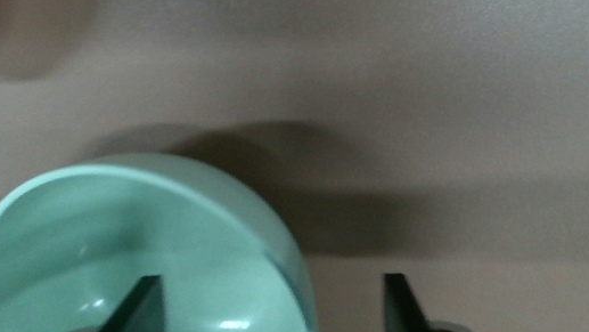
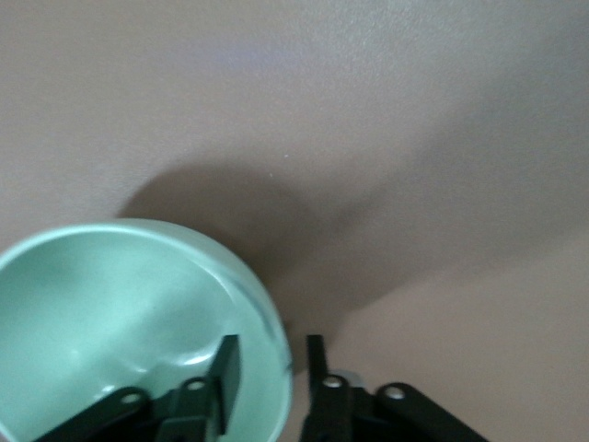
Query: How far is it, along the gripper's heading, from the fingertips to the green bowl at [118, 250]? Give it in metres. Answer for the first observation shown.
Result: 0.049 meters
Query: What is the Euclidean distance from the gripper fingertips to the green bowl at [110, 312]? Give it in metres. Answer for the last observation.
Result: 0.093 meters
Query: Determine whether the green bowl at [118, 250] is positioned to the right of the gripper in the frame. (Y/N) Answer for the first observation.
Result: N
